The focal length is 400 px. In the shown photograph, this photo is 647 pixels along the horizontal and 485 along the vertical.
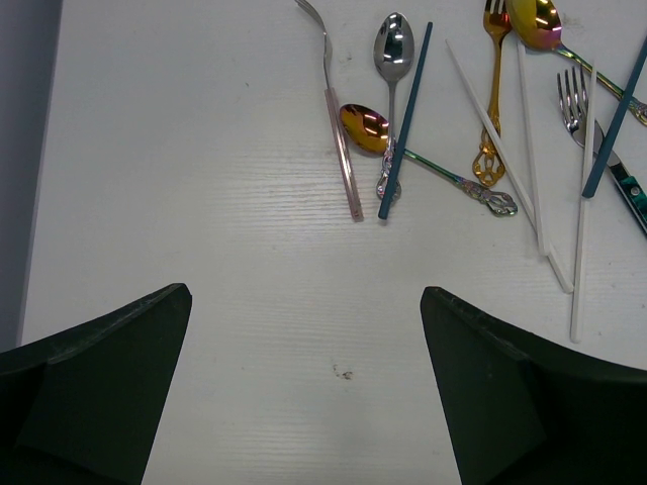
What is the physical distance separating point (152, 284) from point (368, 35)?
11.42 inches

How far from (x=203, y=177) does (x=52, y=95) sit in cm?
18.0

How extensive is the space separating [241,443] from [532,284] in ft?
0.853

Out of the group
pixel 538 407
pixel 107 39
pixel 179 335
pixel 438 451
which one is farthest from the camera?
pixel 107 39

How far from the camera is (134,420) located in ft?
0.350

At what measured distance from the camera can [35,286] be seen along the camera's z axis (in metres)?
0.347

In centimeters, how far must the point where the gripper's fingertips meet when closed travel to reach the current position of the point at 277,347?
18.1

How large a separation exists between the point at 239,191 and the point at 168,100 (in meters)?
0.114

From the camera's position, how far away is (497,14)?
1.091 ft

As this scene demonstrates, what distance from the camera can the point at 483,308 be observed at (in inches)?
12.09

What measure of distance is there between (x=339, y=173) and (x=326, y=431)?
0.683 feet

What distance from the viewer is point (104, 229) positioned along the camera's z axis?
1.143 feet

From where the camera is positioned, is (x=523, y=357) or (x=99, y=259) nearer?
(x=523, y=357)

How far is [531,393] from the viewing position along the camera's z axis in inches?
2.88

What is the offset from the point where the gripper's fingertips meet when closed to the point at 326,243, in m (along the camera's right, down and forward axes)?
(0.011, -0.022, 0.177)

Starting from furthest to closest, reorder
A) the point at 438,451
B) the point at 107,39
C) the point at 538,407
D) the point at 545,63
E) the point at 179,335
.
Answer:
1. the point at 107,39
2. the point at 545,63
3. the point at 438,451
4. the point at 179,335
5. the point at 538,407

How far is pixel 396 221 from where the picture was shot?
1.062 feet

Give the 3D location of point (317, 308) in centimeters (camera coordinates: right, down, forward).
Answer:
(-0.1, 4.8, 31.9)

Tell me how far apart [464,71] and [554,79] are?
7.5 cm

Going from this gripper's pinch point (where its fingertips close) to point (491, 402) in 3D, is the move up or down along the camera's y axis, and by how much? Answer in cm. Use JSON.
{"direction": "down", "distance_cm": 1.8}

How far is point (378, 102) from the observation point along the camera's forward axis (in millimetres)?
341

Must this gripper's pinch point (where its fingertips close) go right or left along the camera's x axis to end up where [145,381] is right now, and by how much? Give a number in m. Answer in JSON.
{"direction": "left", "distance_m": 0.044}

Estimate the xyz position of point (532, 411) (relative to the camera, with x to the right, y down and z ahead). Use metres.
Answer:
(0.040, 0.030, 0.073)

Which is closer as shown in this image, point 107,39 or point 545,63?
point 545,63

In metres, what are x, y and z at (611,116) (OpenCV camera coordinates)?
(0.239, -0.109, 0.320)

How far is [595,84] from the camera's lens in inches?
12.71
